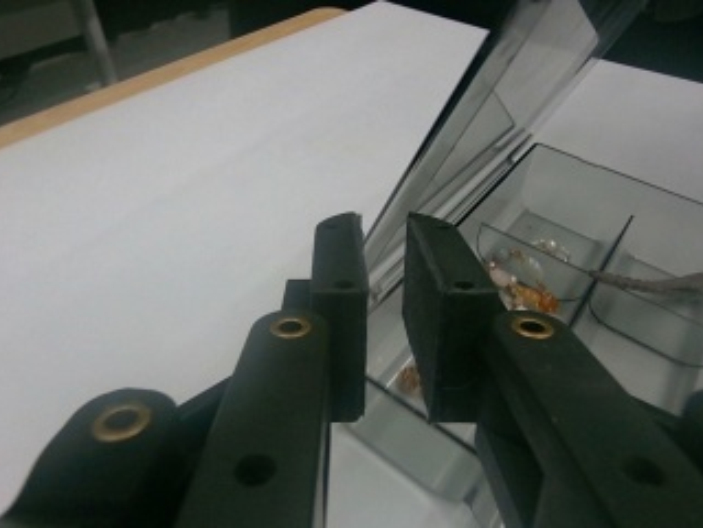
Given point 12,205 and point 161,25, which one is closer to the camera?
point 12,205

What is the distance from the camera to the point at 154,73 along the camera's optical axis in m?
0.453

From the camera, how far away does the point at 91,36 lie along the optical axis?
61.12 inches

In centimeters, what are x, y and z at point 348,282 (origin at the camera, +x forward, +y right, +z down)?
(8.4, -0.1, 0.3)

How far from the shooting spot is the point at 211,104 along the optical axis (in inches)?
14.84

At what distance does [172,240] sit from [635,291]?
0.800 feet

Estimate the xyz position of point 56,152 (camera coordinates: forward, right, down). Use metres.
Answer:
(0.321, -0.201, -0.075)

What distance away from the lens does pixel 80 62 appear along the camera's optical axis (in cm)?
175.0

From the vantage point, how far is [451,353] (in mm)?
78

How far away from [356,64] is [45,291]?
1.077 feet

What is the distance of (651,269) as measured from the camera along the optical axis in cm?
25.8

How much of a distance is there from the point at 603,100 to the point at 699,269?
0.222 meters

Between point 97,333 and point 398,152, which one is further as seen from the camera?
point 398,152

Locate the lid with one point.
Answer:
(497, 100)

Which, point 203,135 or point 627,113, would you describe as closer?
point 203,135

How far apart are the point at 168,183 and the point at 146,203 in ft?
0.073

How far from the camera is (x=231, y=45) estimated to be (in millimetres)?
506

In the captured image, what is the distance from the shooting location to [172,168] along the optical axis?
0.313m
